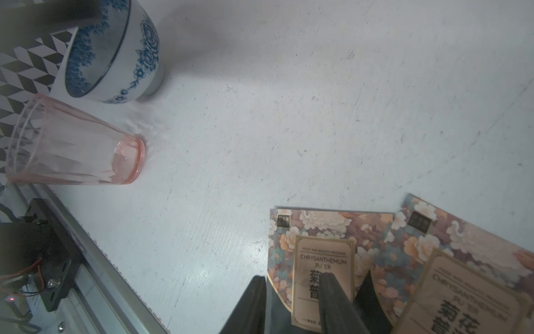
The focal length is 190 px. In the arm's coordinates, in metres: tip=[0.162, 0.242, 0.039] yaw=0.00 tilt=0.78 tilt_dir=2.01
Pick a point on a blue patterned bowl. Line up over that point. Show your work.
Blue patterned bowl: pixel (115, 52)
Spot straight below the gripper: (281, 280)
Gap right in the image: about -0.154 m
Gap up in the image: about 0.164 m
Image right, in the arm's axes = (cos(yaw), sin(yaw)) = (cos(0.00), sin(0.00)) = (1.000, 0.000)
Image up, in the arm's axes = (-sin(yaw), cos(yaw)) = (0.000, 1.000)
Move = gap right * image right + gap up * image up = -0.154 * (1.000, 0.000) + 0.164 * (0.000, 1.000) = (-0.154, 0.164) m
New position = tip + move = (0.162, 0.242) + (-0.154, 0.164) = (0.008, 0.406) m
Distance to move = sqrt((-0.154)^2 + 0.164^2) = 0.225 m
Lined up before moving (within 0.02 m)? 0.225 >= 0.02, so no
